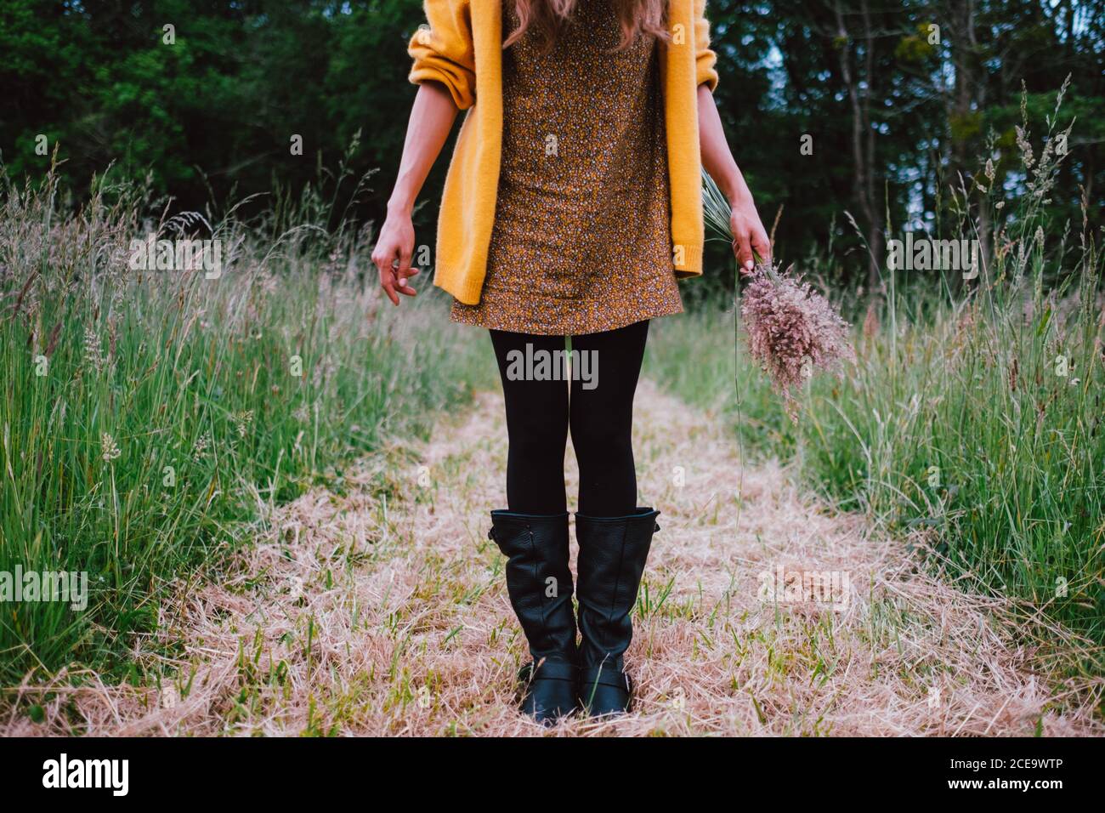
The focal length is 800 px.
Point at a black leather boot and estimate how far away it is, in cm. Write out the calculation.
Position in the image: (541, 609)
Edge pixels: (527, 515), (556, 719)
Size in pixels = √((556 − 527)² + (719 − 515)²) = 206 px
Actual size ≈ 35.9 cm
Distance = focal length × actual size ÷ size in pixels = 800 × 35.9 ÷ 206 = 139.4 cm
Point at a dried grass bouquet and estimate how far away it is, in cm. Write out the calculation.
Position in the image: (783, 317)
Edge pixels: (703, 172), (838, 378)
Size in pixels = √((838 − 703)² + (378 − 172)²) = 246 px
Actual size ≈ 48.9 cm
Distance = focal length × actual size ÷ size in pixels = 800 × 48.9 ÷ 246 = 159.0 cm
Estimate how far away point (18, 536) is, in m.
1.384
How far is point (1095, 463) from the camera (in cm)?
163.9
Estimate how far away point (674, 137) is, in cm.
133.1
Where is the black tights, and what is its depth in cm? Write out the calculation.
Position in the image: (577, 414)
Edge pixels: (566, 508), (577, 337)
Size in pixels = √((577 − 566)² + (508 − 337)²) = 171 px
Actual size ≈ 29.7 cm
Distance = focal length × actual size ÷ size in pixels = 800 × 29.7 ÷ 171 = 138.9 cm
